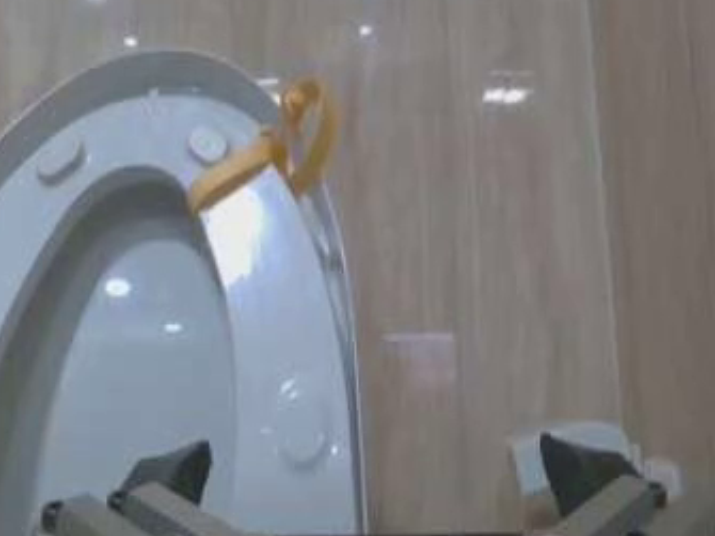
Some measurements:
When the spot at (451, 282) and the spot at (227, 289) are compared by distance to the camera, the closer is the spot at (227, 289).
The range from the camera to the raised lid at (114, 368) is 572 millimetres.
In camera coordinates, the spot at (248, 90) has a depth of 616 millimetres.
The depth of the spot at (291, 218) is 545 millimetres.
